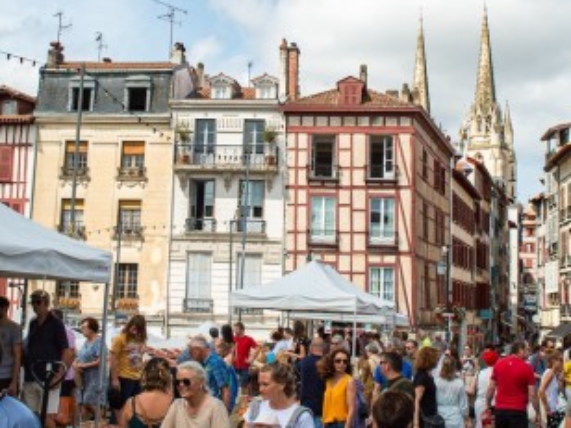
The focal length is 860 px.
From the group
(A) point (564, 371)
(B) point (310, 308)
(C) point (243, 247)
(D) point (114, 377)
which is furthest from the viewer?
(C) point (243, 247)

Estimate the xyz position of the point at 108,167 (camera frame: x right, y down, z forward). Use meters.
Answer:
(-7.85, -2.05, 38.76)

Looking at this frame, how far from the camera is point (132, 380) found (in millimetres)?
11293

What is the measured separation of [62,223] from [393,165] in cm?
1488

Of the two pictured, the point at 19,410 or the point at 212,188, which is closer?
the point at 19,410

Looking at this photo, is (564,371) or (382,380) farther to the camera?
(564,371)

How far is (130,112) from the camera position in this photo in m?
38.8

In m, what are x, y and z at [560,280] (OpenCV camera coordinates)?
(17.46, 4.23, 53.87)

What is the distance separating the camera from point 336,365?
9.33 m

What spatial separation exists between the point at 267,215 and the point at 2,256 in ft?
95.9

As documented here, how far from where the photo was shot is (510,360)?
10222 millimetres

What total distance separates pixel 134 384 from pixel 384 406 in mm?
7624

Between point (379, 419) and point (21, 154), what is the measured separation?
122ft

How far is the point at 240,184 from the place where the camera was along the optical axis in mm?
37968

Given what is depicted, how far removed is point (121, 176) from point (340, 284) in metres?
23.0

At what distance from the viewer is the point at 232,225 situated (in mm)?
37303

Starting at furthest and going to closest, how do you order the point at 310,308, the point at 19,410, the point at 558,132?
the point at 558,132, the point at 310,308, the point at 19,410

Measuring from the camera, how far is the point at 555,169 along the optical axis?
190 ft

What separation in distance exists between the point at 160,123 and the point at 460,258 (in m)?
21.9

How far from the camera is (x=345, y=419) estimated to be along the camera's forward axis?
9049mm

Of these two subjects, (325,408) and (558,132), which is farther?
(558,132)

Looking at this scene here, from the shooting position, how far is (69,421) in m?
12.7

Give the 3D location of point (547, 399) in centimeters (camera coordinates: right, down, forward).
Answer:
(432, 305, 1397)
